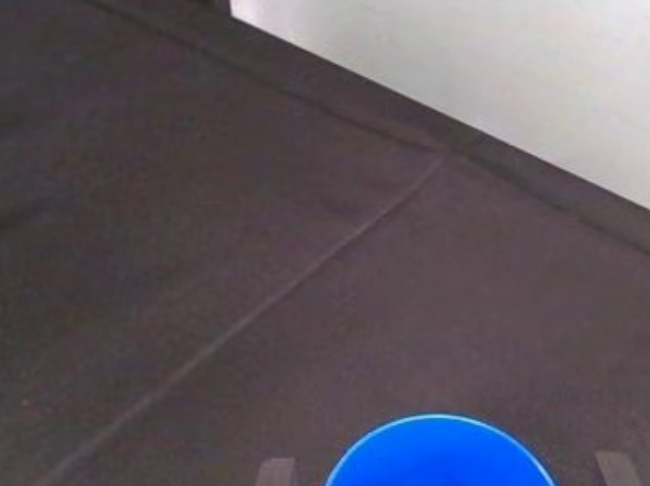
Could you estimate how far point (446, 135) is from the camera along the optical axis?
46.9cm

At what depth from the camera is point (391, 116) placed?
48.6 centimetres

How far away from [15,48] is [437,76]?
450 millimetres

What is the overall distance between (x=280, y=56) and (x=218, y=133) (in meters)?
0.108

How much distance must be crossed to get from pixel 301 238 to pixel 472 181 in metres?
0.112

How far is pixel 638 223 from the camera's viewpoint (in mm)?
401

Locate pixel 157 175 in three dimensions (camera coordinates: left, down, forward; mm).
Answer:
(99, -40, 444)

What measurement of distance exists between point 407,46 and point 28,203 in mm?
532

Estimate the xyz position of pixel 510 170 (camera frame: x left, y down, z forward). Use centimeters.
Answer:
(-11.5, -4.5, 44.0)

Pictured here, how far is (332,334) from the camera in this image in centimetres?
34.9

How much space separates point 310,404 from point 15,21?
439mm

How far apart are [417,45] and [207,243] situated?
1.693ft

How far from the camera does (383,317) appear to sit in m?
0.356

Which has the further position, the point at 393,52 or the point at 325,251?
the point at 393,52

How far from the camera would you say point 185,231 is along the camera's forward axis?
16.02 inches

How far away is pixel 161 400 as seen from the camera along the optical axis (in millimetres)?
325

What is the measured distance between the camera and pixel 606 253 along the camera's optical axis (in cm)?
38.4

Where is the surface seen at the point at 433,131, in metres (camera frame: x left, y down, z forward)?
(-0.072, -0.073, 0.472)

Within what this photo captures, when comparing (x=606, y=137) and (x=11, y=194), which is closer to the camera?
(x=11, y=194)

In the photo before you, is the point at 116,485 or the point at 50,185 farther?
the point at 50,185

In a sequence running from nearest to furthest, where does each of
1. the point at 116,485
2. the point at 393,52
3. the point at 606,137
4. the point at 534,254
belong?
the point at 116,485 < the point at 534,254 < the point at 606,137 < the point at 393,52

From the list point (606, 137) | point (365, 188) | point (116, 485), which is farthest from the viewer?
point (606, 137)

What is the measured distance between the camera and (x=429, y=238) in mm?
398
